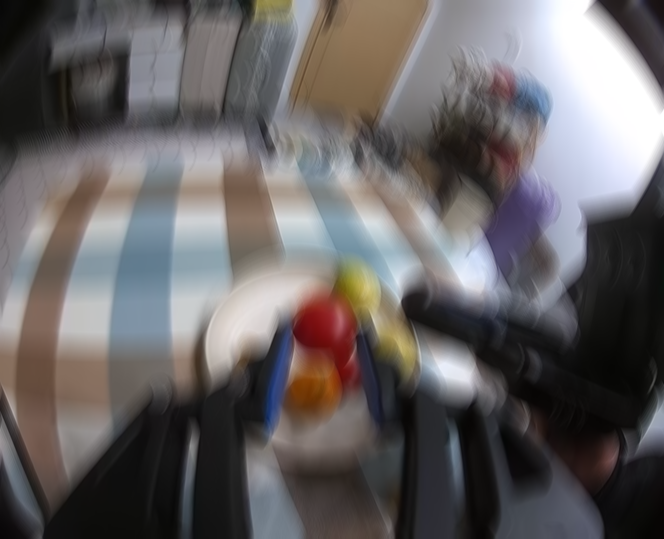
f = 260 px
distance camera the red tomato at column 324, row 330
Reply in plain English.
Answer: The depth at the red tomato at column 324, row 330 is 11.4 centimetres.
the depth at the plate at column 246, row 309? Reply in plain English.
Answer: From where the picture was taken, the plate at column 246, row 309 is about 23.0 centimetres away.
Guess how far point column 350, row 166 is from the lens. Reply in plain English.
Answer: The depth of point column 350, row 166 is 132.7 centimetres.
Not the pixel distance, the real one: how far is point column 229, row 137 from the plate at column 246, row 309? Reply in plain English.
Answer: Point column 229, row 137 and the plate at column 246, row 309 sit about 141.8 centimetres from each other.
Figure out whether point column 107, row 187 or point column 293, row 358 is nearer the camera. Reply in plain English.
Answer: Between point column 293, row 358 and point column 107, row 187, the one more in the foreground is point column 293, row 358.
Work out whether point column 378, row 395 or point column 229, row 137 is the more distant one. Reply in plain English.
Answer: In terms of distance to the camera, between point column 378, row 395 and point column 229, row 137 the larger belongs to point column 229, row 137.
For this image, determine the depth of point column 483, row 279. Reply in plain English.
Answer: Relative to the camera, point column 483, row 279 sits at a depth of 121.9 centimetres.
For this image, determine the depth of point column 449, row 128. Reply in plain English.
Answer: Point column 449, row 128 lies at roughly 134.9 centimetres from the camera.
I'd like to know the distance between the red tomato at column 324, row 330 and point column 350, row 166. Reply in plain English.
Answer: A straight line from the red tomato at column 324, row 330 to point column 350, row 166 would be 134.9 centimetres long.
